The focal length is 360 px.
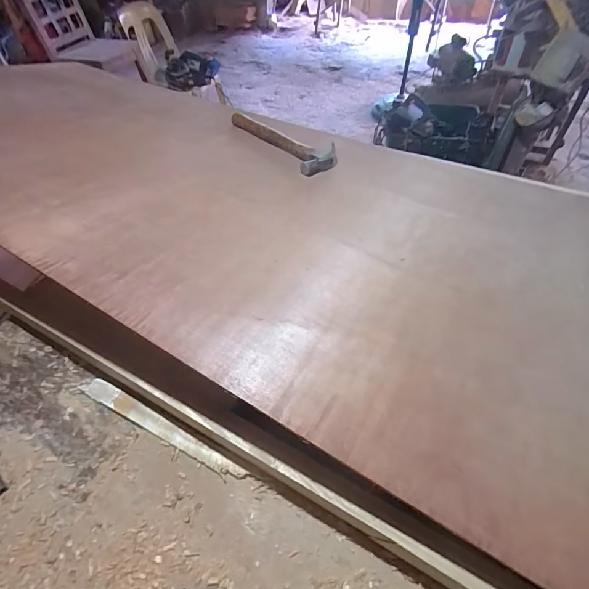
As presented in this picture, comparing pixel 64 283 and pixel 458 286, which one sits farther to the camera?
pixel 458 286

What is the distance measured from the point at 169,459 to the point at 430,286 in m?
0.442

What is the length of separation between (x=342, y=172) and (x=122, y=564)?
751mm

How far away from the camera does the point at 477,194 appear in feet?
2.356

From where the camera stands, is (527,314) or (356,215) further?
(356,215)

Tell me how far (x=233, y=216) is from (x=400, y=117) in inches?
65.86

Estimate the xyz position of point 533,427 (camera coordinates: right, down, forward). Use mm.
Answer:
(265, 146, 394)

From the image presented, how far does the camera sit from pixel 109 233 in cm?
55.5

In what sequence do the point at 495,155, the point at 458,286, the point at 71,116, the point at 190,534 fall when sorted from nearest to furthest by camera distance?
the point at 190,534 → the point at 458,286 → the point at 71,116 → the point at 495,155

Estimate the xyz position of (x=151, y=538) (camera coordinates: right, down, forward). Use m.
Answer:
(-0.162, 0.278, 0.421)

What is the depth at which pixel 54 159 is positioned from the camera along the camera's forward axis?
74.3cm

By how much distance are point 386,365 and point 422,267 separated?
0.209 metres

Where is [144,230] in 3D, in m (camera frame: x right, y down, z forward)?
(-0.236, -0.103, 0.570)

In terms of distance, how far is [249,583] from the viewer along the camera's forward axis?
392 mm

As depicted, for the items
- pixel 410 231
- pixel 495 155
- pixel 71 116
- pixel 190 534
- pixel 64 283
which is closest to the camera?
pixel 190 534

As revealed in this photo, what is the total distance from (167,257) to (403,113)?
5.881 feet

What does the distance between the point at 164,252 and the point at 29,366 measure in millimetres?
287

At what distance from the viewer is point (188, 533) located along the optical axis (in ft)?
1.385

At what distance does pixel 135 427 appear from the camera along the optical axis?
0.506 m

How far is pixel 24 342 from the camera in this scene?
605 mm

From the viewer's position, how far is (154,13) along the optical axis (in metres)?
2.236

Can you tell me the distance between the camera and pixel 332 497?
39.4 cm

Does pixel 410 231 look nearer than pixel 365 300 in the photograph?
No
